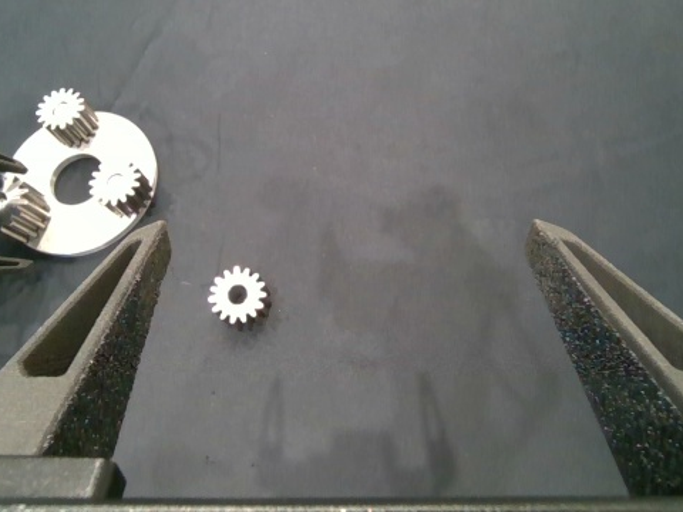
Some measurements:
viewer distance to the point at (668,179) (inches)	15.1
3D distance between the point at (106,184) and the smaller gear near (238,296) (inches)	5.5
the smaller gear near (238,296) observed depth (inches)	13.5
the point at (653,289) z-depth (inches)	14.0
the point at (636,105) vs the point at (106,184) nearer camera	point at (106,184)
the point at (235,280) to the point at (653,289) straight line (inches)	12.1
